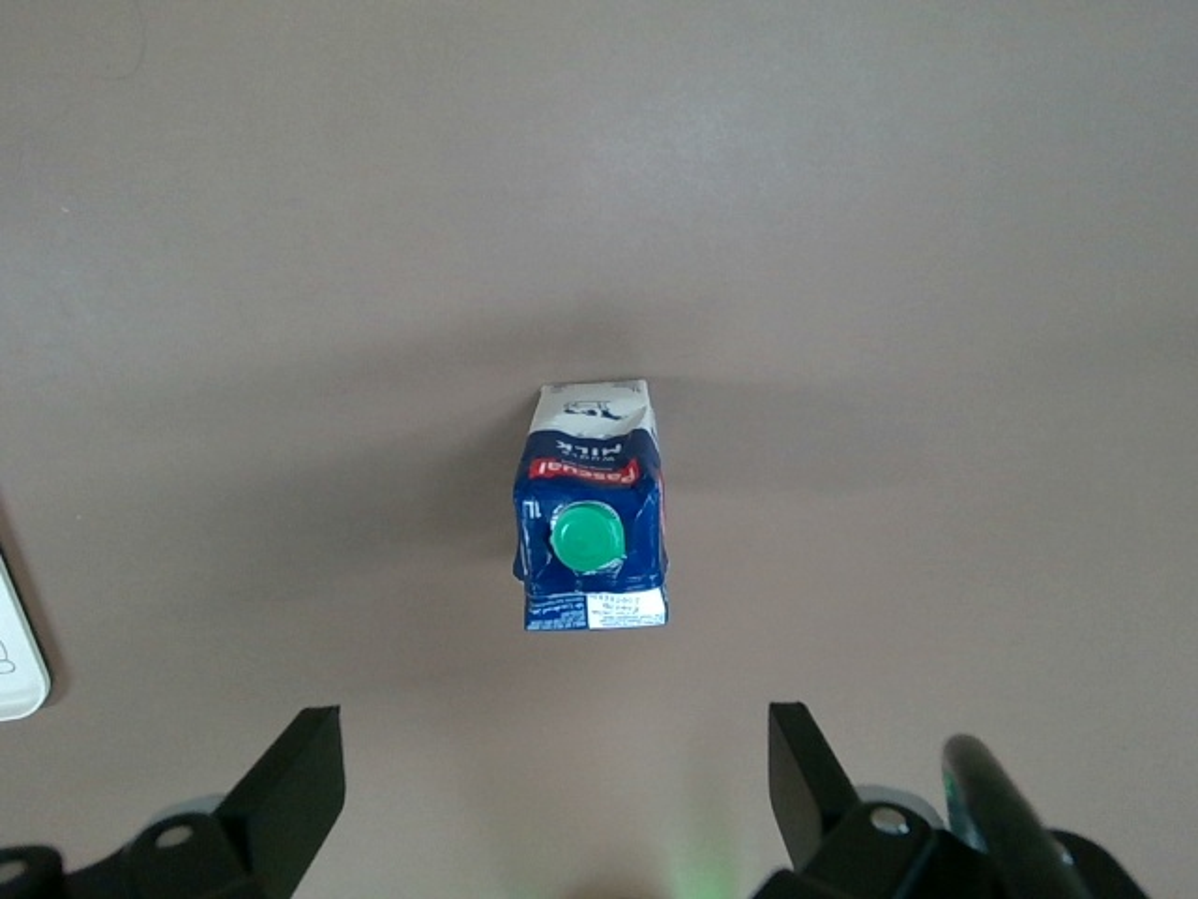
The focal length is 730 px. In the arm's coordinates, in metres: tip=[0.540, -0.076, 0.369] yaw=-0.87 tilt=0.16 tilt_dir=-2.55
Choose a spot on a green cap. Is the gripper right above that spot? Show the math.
Green cap: pixel (588, 532)
Spot straight below the gripper: (586, 436)
Gap right in the image ≈ 0.003 m
Gap up in the image ≈ -0.023 m
Image right, in the arm's axes = (cos(yaw), sin(yaw)) = (cos(-0.87), sin(-0.87)) = (0.645, -0.764)
Image up, in the arm's axes = (-sin(yaw), cos(yaw)) = (0.764, 0.645)
Move = gap right * image right + gap up * image up = 0.003 * (0.645, -0.764) + (-0.023) * (0.764, 0.645) = (-0.016, -0.017) m
Goal = tip + move = (0.540, -0.076) + (-0.016, -0.017) = (0.524, -0.093) m
Distance to move = sqrt((-0.016)^2 + (-0.017)^2) = 0.023 m
Lined up (within 0.02 m)? 0.023 >= 0.02, so no
